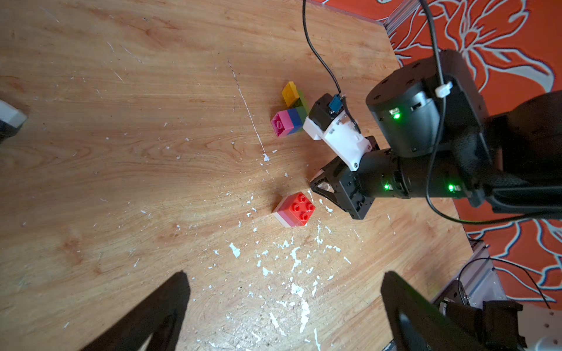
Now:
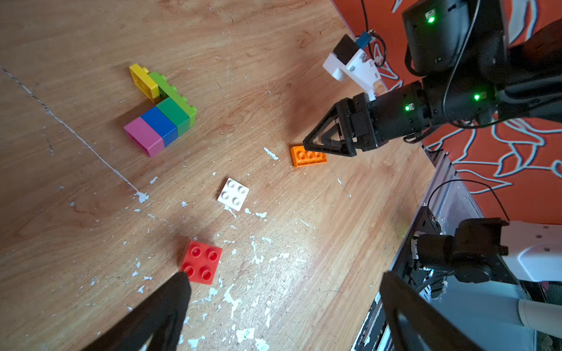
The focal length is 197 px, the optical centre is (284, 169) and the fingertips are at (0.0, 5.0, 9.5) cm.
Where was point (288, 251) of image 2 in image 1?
[340, 247]
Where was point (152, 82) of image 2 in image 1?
[297, 94]
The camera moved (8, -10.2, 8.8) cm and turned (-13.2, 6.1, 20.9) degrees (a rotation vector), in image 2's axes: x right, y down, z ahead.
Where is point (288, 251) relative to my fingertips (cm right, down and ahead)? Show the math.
Match in image 1: (340, 247)
Lens distortion: small
With the camera's turn undone = (340, 247) rotated by (13.2, -6.1, -20.9) degrees = (330, 179)
Parallax in y = 179 − 251 = -72 px
Pixels from centre = 179 − 169 = 10 px
Depth = (focal length × move down − pixels from centre × move ahead) ÷ parallax = (197 × (-10.2) − 10 × 8.8) ÷ (-72) = (-2009.4 − 88) ÷ (-72) = -2097.4 ÷ (-72) = 29.1 cm
Right of the camera ≈ 0.7 cm
Down from the camera ≈ 11.3 cm
From the fingertips = (right, down, depth) − fingertips = (0.7, 11.3, 29.1) − (0.0, 5.0, 9.5) = (0.7, 6.3, 19.6) cm
Between the fingers? no
